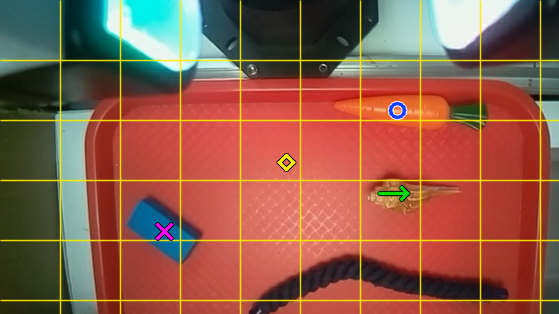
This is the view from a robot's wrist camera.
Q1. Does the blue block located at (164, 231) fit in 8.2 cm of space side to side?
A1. yes

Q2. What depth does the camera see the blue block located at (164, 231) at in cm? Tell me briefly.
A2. Roughly 28.0 cm from the viewpoint.

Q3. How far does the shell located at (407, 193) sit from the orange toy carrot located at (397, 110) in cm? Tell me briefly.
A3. That's roughly 6.8 cm.

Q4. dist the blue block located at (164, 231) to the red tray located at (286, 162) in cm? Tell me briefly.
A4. Just about 12.5 cm.

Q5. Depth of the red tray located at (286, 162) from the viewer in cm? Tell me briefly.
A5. Roughly 28.8 cm.

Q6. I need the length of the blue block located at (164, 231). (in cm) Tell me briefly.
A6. I'd say 6.4 cm.

